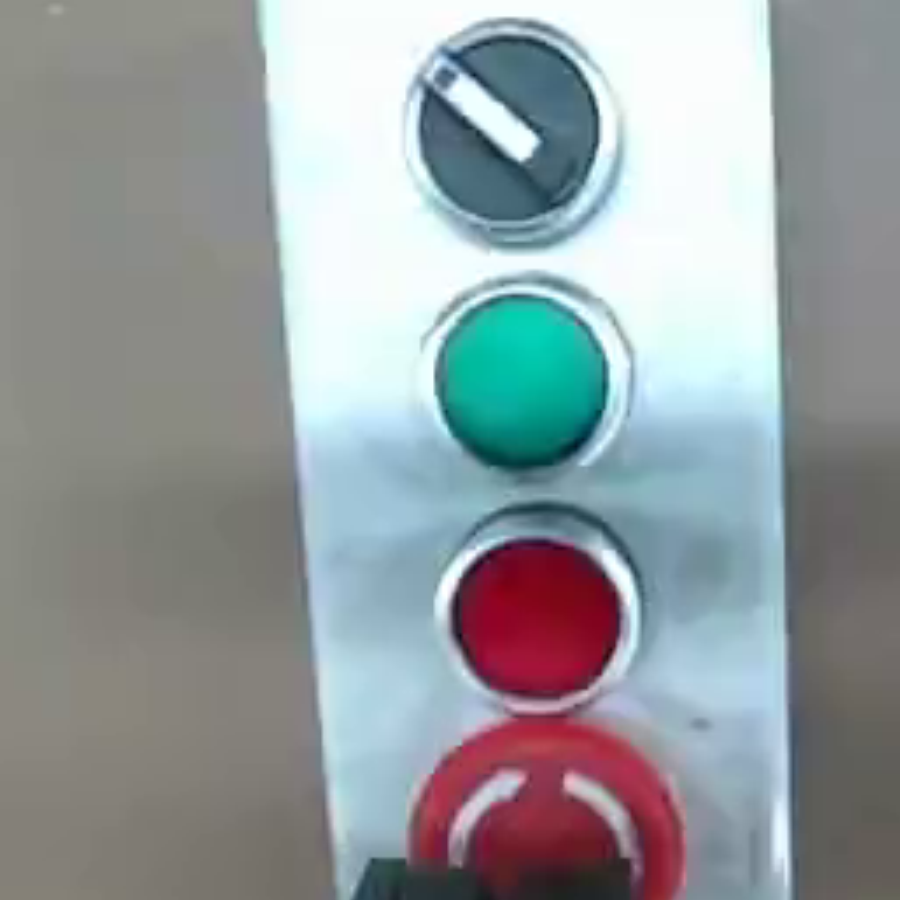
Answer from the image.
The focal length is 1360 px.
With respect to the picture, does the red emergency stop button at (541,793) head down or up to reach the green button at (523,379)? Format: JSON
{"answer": "up"}
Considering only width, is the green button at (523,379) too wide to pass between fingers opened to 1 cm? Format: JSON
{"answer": true}
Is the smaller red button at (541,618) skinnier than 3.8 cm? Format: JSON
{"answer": true}
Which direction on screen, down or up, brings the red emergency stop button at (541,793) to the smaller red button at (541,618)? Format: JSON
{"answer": "up"}
